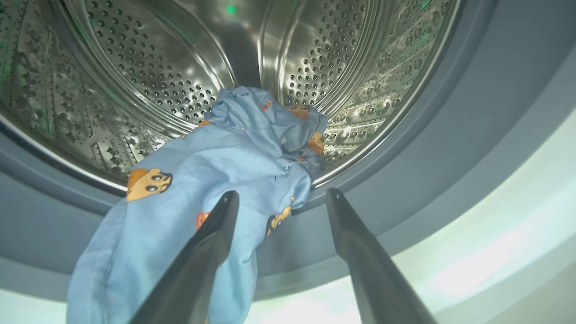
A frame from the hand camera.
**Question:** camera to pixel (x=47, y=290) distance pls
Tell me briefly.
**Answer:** Around 0.104 metres.

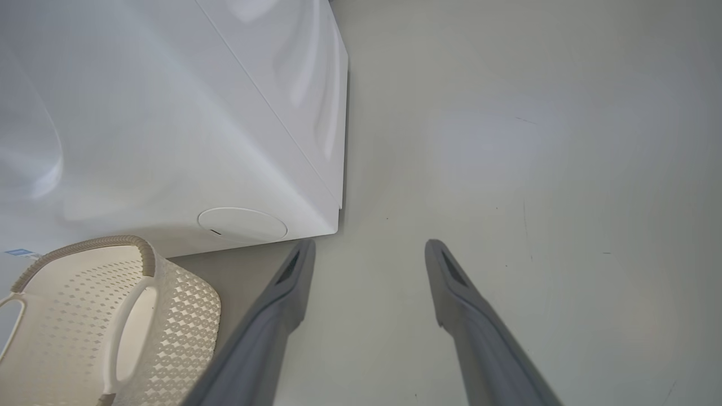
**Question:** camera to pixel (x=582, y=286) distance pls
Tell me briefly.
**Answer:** Around 0.272 metres.

